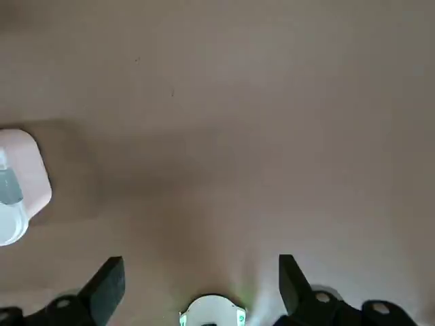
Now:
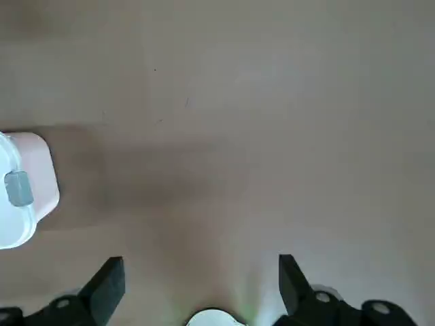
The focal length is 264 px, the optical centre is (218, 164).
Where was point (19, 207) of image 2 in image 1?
[9, 205]
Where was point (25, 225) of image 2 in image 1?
[17, 222]
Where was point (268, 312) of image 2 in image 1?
[266, 297]
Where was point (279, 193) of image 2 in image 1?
[273, 179]
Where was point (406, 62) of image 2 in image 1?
[399, 40]
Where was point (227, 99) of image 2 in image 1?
[215, 86]
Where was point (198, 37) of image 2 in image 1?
[182, 21]
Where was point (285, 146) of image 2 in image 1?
[276, 131]
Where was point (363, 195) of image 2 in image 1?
[357, 178]
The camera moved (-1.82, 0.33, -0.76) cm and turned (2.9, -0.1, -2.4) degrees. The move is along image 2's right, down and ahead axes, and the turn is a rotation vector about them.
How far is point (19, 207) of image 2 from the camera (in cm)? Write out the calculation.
In image 1: (9, 205)
Lens distortion: small
Corrected for the turn = (9, 205) rotated by (-2.9, 0.1, 2.4) degrees = (6, 210)
Parallax in x = 6 - 19 = -13 px
Pixels from centre = 6 - 218 = -212 px
Depth = (focal length * move right - pixels from centre * move ahead) / parallax = (264 * (-1.82) - (-212) * (-0.76)) / (-13) = (-480.48 - 161.12) / (-13) = -641.6 / (-13) = 49.4 cm
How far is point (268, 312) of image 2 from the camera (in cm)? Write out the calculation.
In image 1: (266, 297)
Lens distortion: small
Corrected for the turn = (266, 297) rotated by (-2.9, 0.1, 2.4) degrees = (262, 316)
Parallax in x = 262 - 268 = -6 px, too small to triangulate
Estimated depth ~ 71.8 cm
